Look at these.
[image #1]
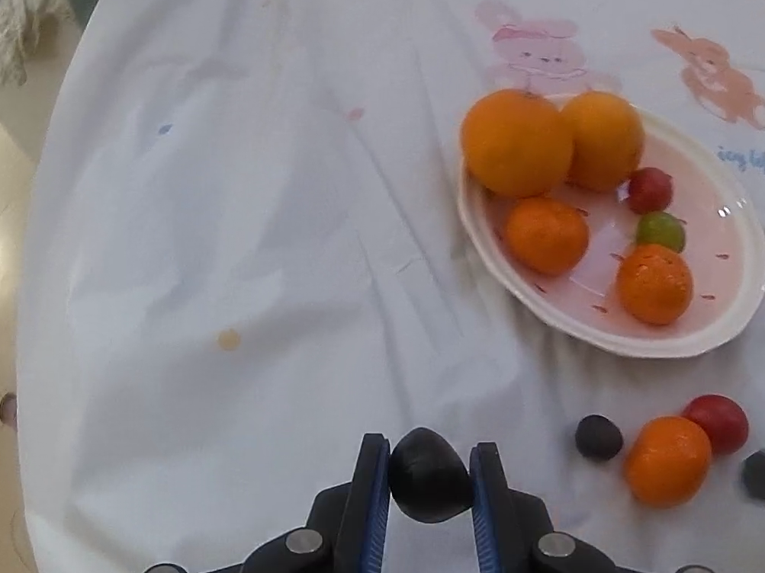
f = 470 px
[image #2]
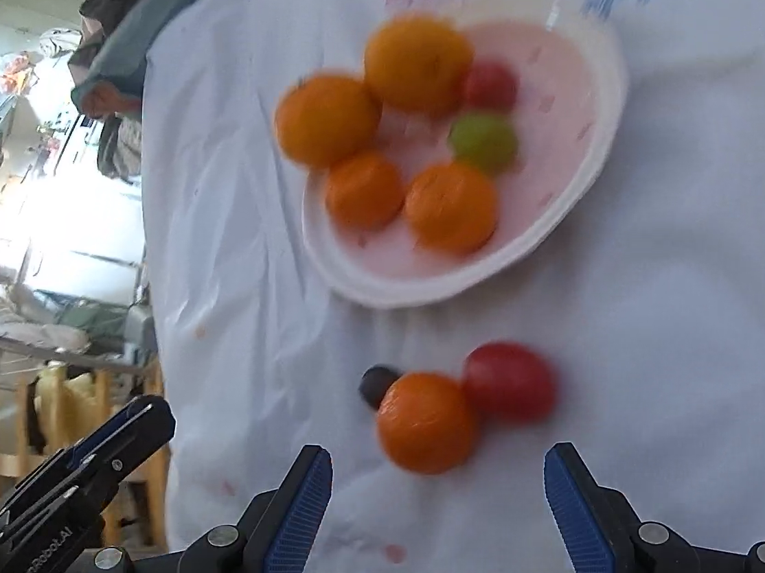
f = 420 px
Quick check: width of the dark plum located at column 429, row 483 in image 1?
19 millimetres.
